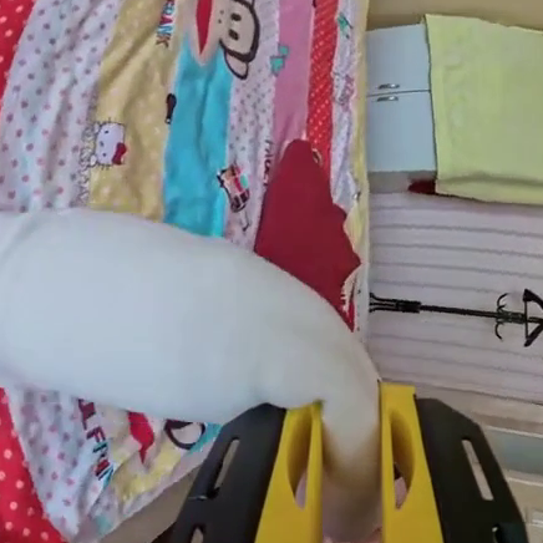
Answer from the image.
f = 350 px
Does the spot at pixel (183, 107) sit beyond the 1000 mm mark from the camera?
No.

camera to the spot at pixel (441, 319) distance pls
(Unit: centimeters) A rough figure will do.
217 cm.

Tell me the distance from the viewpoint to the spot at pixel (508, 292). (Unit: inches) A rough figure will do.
76 in.

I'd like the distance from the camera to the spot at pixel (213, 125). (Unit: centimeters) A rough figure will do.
55 cm.

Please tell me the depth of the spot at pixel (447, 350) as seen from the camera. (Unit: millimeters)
2156 mm.

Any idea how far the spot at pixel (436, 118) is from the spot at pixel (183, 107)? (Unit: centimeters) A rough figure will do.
156 cm.

